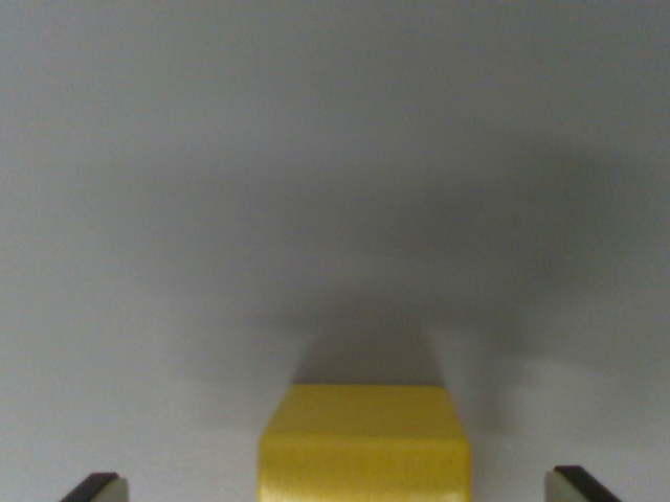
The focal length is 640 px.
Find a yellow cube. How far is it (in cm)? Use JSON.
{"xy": [348, 443], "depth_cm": 13.4}
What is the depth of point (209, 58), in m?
0.170
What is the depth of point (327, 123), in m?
0.170
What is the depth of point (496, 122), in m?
0.168
